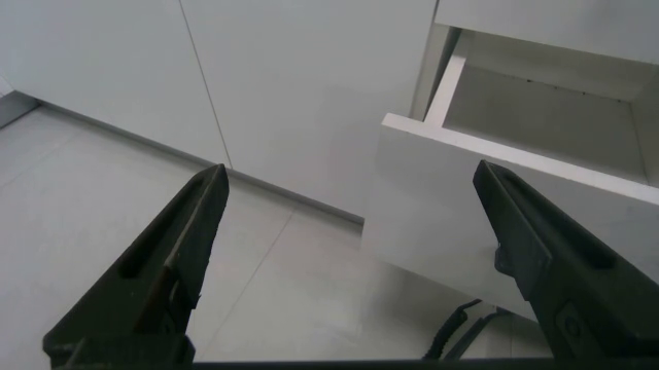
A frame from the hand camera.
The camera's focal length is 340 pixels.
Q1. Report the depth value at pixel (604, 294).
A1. Looks like 7.1cm.

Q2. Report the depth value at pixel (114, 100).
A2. Looks like 82.8cm.

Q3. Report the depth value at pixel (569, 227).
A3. Looks like 9.0cm.

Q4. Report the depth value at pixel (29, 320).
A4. Looks like 71.4cm.

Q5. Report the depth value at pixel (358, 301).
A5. Looks like 74.6cm.

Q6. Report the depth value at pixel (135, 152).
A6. Looks like 100.5cm.

